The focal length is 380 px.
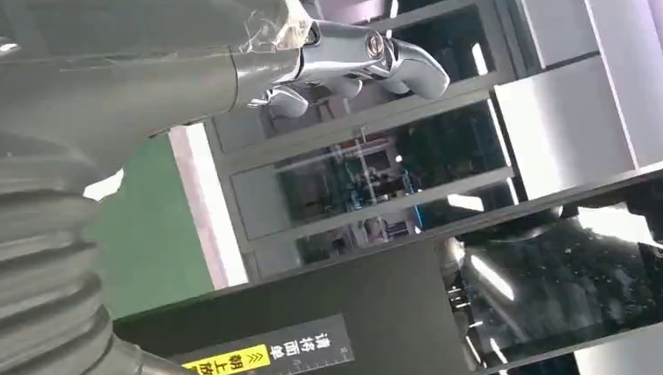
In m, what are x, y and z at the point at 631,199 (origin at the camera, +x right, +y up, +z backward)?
(0.278, -0.011, -0.329)

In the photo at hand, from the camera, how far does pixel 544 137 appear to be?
2117 millimetres

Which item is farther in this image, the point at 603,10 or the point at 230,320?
the point at 603,10

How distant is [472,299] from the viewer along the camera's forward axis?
1.149 feet

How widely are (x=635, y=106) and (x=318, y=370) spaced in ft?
7.710

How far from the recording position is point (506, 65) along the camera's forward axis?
2.261 m

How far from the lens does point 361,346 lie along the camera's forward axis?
1.200 feet

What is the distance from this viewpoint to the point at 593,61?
2020 millimetres

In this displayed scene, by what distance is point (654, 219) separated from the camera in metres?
0.325

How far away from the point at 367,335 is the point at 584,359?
7.497 ft

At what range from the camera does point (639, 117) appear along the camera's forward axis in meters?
1.916

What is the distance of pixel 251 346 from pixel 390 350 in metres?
0.140

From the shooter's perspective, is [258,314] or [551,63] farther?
[551,63]

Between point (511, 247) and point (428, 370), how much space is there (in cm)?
14.3

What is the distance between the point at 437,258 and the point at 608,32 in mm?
2307

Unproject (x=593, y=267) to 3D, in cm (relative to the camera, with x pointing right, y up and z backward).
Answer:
(24.4, -7.5, -33.4)

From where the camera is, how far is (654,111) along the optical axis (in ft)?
6.239

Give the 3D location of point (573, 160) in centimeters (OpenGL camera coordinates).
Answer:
(139.7, 15.7, -207.6)

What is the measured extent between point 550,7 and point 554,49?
0.796ft

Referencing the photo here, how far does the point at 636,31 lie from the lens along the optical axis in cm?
190.9

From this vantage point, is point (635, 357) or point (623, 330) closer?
point (623, 330)
